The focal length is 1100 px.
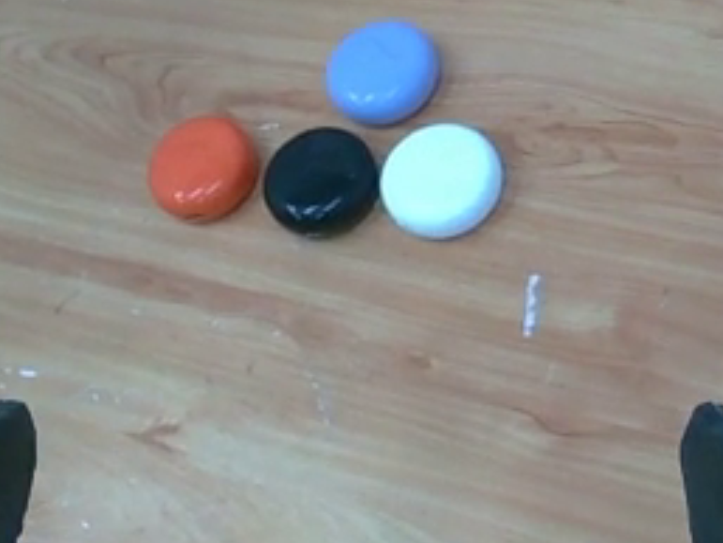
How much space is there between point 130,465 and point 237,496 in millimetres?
50

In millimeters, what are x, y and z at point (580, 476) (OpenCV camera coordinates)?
(77, 72, 381)

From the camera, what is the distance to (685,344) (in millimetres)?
392

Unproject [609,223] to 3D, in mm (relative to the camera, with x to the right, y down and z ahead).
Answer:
(97, -18, 425)

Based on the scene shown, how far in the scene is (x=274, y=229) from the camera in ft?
1.55

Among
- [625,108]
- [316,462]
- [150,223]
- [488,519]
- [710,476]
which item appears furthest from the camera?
[150,223]

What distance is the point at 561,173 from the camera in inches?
17.38

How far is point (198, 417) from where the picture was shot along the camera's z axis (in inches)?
17.40

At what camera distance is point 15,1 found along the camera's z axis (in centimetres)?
60.0

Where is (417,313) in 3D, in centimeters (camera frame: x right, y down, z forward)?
(2.3, 1.7, 43.3)

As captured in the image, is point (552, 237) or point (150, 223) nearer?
point (552, 237)

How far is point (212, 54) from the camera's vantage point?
535 millimetres

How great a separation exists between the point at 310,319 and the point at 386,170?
0.07 m

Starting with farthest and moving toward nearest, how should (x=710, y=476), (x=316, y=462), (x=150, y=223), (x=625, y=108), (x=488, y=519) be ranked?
1. (x=150, y=223)
2. (x=625, y=108)
3. (x=316, y=462)
4. (x=488, y=519)
5. (x=710, y=476)

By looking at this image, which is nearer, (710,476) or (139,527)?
(710,476)

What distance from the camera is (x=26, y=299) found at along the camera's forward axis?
1.637ft

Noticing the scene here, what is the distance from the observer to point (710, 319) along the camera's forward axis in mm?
393

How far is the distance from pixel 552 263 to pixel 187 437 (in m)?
0.16

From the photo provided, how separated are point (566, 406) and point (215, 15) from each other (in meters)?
0.28

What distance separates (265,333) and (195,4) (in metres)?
0.20

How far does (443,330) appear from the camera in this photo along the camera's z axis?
42.5 cm

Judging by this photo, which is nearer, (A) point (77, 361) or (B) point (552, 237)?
(B) point (552, 237)

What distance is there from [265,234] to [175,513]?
12.4cm
